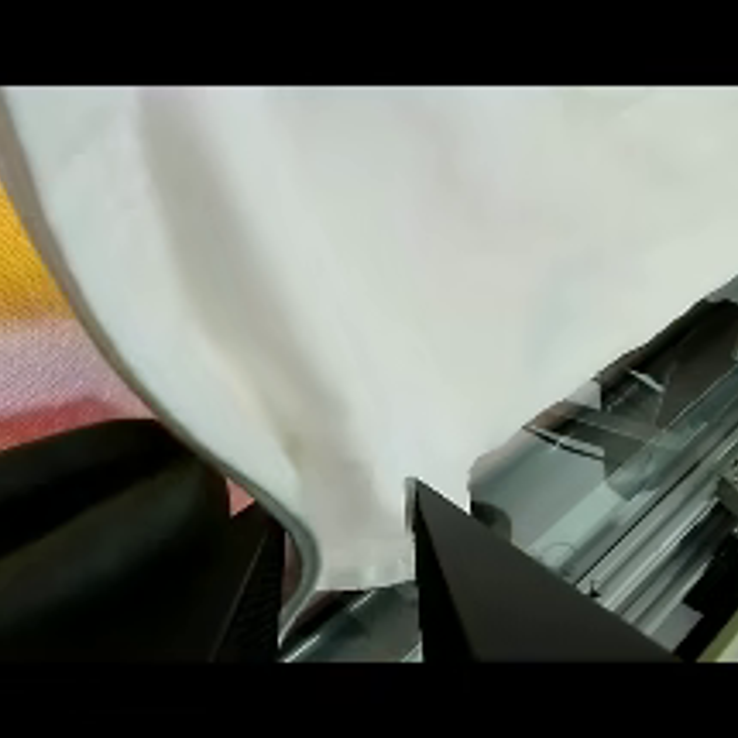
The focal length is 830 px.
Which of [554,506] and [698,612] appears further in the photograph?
[698,612]

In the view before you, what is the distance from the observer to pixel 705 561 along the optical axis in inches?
25.68

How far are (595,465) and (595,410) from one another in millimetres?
27

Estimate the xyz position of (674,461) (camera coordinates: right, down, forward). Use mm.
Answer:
(180, 55, 491)

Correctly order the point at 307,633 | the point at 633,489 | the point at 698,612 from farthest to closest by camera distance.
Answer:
the point at 698,612 > the point at 633,489 > the point at 307,633

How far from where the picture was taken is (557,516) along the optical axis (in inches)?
15.43

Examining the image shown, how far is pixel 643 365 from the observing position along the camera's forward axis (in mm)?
437

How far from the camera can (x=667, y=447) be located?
1.519ft

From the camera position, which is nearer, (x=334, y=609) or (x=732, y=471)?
(x=334, y=609)

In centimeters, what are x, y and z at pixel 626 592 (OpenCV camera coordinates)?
(15.0, 13.0, 48.1)

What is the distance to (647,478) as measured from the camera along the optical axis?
46.5 centimetres

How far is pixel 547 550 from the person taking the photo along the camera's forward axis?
1.332 feet

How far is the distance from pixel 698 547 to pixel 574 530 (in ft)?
0.921

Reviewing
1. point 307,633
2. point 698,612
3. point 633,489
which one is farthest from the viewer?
point 698,612

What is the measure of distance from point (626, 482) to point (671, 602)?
24.1cm

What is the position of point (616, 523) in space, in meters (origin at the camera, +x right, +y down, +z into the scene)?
(0.140, 0.088, 0.469)

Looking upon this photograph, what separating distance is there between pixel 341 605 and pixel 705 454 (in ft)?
1.047

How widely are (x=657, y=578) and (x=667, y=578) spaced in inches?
0.77

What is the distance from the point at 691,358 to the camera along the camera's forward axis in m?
0.463

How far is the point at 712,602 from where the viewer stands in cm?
93.0

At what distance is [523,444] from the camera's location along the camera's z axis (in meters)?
0.378

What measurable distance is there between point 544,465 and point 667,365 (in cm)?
11.2

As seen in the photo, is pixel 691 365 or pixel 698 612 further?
pixel 698 612
